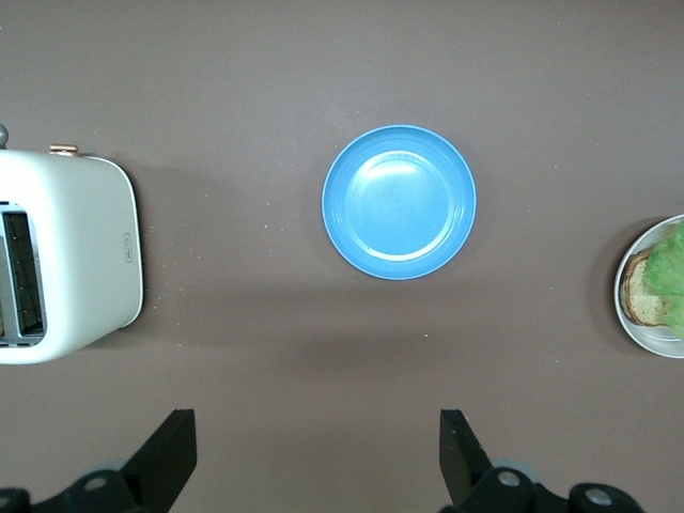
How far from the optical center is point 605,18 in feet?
1.688

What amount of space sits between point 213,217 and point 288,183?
0.113 meters

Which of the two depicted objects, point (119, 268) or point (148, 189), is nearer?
point (119, 268)

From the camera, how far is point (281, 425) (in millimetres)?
610

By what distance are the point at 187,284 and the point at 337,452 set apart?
33.0 centimetres

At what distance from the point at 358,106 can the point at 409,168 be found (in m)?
0.104

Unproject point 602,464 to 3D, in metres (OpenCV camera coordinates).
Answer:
(0.383, 0.303, 0.612)

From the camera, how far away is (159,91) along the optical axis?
53.7 cm

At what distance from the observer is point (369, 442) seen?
0.612 m

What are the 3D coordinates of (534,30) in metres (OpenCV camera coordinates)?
(0.239, -0.291, 0.518)

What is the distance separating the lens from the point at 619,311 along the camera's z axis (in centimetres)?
55.3

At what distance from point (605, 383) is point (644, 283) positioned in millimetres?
156

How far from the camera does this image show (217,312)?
58.4 centimetres

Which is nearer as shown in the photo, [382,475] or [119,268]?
[119,268]

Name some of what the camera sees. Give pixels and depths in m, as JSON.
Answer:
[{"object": "toaster", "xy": [75, 246], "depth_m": 0.429}, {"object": "blue plate", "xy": [399, 203], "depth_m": 0.547}]

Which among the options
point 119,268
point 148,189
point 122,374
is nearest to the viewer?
point 119,268

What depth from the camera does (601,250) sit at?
56.1 centimetres

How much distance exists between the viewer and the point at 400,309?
57.9 centimetres
